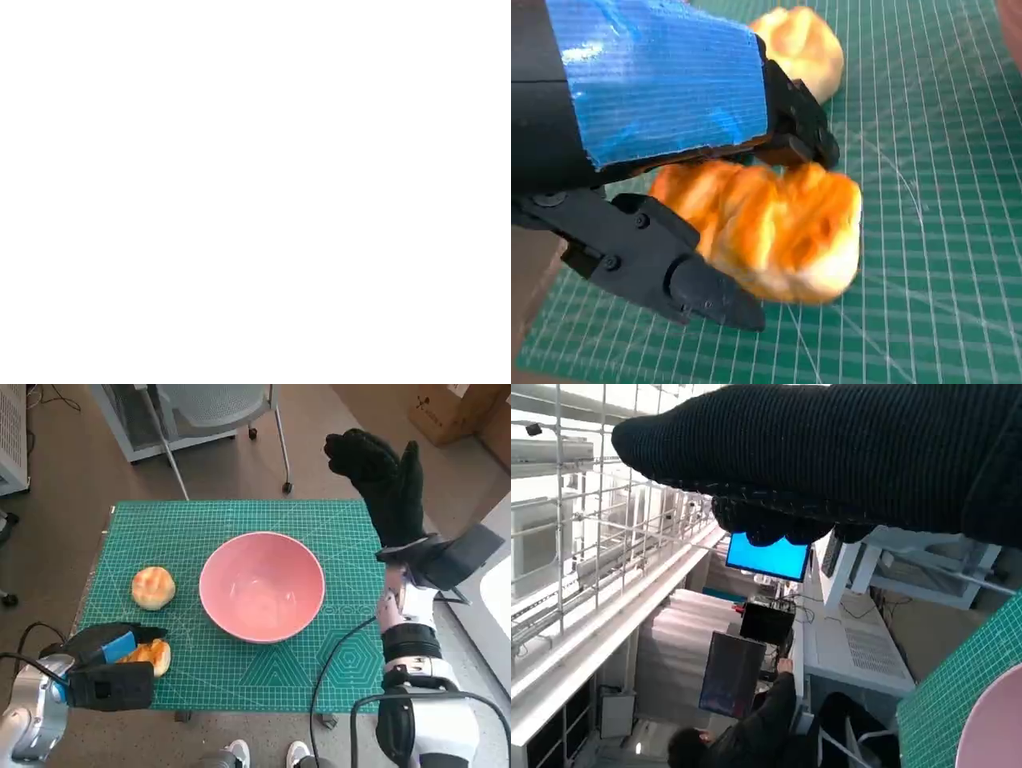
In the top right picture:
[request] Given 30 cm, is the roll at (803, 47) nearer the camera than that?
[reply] yes
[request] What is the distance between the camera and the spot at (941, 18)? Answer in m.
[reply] 0.236 m
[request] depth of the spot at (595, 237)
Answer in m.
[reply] 0.071 m
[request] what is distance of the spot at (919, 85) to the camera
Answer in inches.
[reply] 8.1 in
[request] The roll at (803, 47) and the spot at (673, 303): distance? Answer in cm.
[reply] 16.8 cm
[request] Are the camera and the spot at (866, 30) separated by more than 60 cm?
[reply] no
